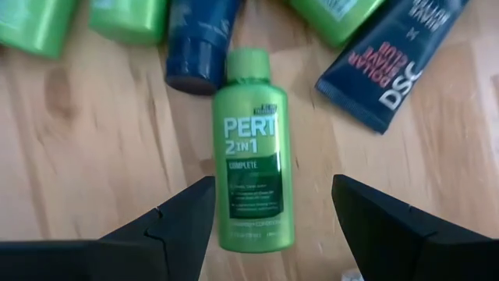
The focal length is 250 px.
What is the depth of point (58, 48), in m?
0.143
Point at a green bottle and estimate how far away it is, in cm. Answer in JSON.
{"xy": [253, 148], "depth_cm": 11.4}
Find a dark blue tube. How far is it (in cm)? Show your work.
Location: (198, 43)
Endpoints: (167, 42), (228, 48)
Size in the image = sqrt((228 - 167)^2 + (48 - 42)^2) = 61 px
True size ≈ 2.9 cm
Distance = focal length * true size / size in the image = 250 * 2.9 / 61 = 11.9 cm
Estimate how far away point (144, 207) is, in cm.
14.3
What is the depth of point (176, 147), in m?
0.143
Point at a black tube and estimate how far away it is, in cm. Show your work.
Location: (394, 58)
Endpoints: (364, 29), (424, 67)
Size in the image = sqrt((424 - 364)^2 + (67 - 29)^2) = 71 px
True size ≈ 3.5 cm
Distance = focal length * true size / size in the image = 250 * 3.5 / 71 = 12.3 cm
